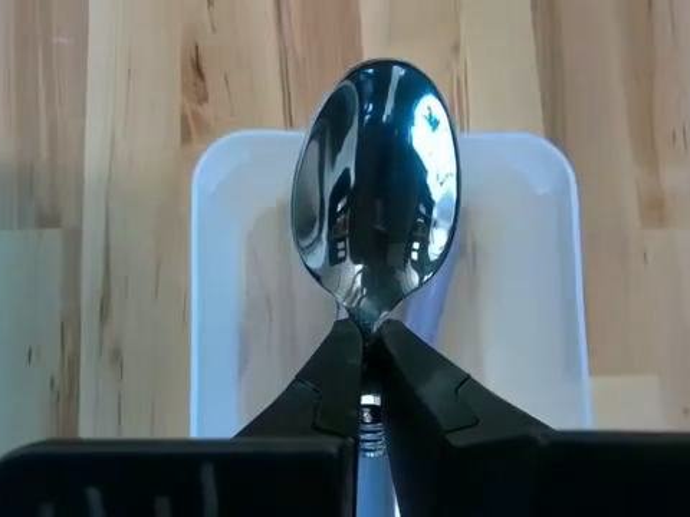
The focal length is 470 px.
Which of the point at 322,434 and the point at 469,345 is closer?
the point at 322,434

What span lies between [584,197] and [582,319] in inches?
2.29

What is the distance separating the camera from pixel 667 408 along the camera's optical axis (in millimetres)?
219

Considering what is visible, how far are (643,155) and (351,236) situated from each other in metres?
0.196

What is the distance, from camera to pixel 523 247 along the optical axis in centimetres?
22.0

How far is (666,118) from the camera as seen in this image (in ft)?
0.770

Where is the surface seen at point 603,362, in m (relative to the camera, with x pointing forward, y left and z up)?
(0.218, -0.119, -0.048)

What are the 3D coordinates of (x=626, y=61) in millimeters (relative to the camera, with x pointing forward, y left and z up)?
(236, -139, 98)

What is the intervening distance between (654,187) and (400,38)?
14.3 cm

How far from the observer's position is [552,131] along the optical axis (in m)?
0.228

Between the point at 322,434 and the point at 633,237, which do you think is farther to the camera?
the point at 633,237

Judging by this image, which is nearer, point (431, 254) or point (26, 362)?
point (431, 254)

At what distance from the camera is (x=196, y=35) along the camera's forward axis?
21.7 centimetres

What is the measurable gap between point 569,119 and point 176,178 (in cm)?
19.0

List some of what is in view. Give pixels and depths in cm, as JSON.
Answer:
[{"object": "shiny silver spoon", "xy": [375, 181], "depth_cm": 10.4}]

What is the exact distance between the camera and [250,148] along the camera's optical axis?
213 mm

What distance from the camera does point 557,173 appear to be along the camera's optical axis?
0.742ft

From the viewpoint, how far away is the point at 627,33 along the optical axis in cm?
23.8
